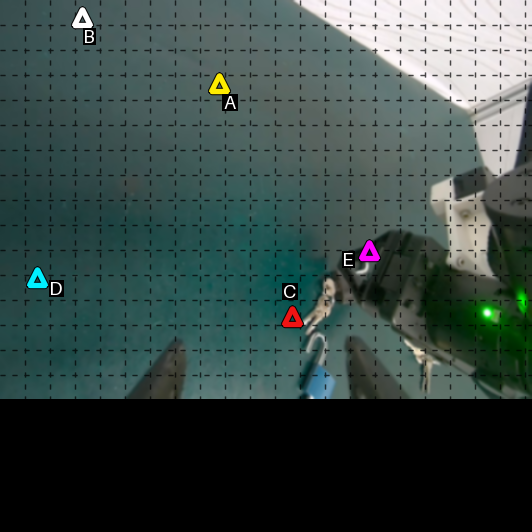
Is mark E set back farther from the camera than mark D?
Yes
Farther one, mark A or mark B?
Mark A
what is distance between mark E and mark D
246 millimeters
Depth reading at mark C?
252 millimeters
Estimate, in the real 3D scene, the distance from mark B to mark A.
122 millimeters
